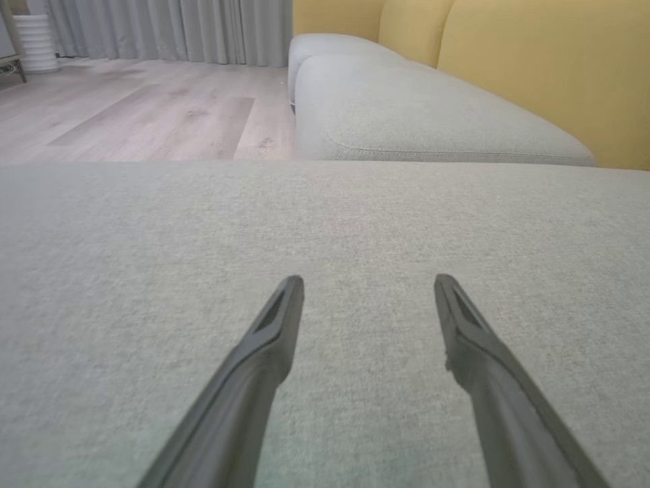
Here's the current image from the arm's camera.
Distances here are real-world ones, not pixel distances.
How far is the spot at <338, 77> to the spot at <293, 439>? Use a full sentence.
The actual distance between the spot at <338, 77> and the spot at <293, 439> is close to 36.1 in.
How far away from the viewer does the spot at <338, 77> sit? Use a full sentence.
The estimated depth of the spot at <338, 77> from the camera is 34.8 in.
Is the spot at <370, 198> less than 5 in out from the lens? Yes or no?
no
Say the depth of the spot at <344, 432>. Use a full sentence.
In this image, the depth of the spot at <344, 432> is roughly 4.9 in.
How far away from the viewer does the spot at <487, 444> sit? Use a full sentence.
From the look of it, the spot at <487, 444> is 2.5 in from the camera.
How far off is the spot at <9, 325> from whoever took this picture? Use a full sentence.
The range from the camera to the spot at <9, 325> is 6.5 in.
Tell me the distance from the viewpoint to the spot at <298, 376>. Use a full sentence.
The distance from the camera to the spot at <298, 376> is 5.6 in.
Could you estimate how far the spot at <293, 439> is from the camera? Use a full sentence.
The depth at the spot at <293, 439> is 4.8 in.
